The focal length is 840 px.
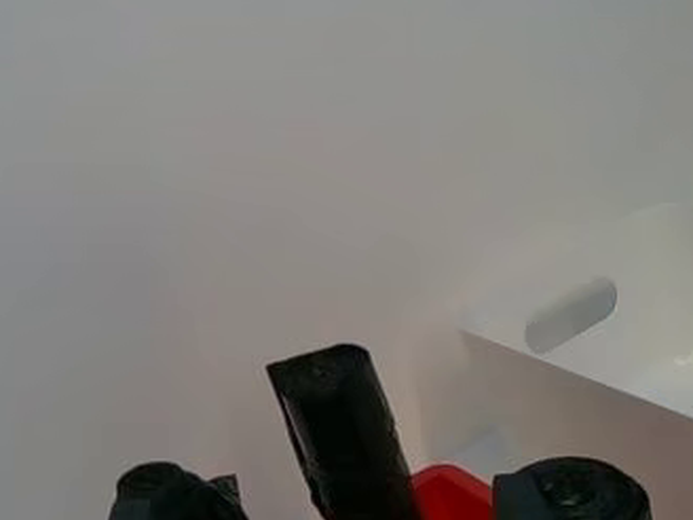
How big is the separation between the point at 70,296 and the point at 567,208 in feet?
1.148

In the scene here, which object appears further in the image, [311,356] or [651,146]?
[651,146]

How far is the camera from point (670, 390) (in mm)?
578

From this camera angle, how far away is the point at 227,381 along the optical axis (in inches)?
19.21

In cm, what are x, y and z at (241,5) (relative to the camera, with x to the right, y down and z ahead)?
(-5.9, -14.2, 45.9)

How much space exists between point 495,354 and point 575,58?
23.8 cm

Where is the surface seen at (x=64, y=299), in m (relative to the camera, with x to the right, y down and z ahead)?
(-0.150, 0.021, 0.433)

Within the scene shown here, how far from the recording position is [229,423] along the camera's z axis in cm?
49.2

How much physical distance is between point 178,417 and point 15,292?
0.118 meters

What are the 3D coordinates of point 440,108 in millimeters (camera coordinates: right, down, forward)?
(59, -97, 535)

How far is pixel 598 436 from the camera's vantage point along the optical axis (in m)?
0.413

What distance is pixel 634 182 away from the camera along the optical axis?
631 mm

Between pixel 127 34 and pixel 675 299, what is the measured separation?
402 mm

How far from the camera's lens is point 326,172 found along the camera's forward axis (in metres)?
0.501

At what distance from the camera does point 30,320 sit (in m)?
0.426

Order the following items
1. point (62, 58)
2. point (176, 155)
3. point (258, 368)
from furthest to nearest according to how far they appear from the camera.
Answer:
point (258, 368) > point (176, 155) > point (62, 58)

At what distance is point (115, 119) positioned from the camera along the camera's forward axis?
1.423 feet

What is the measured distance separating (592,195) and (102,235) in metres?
0.355

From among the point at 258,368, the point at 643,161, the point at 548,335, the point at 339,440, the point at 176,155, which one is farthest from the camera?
the point at 643,161

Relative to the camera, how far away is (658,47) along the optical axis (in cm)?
62.3

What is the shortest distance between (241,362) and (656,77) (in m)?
0.374

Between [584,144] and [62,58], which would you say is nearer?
[62,58]

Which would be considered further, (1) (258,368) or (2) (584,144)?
(2) (584,144)
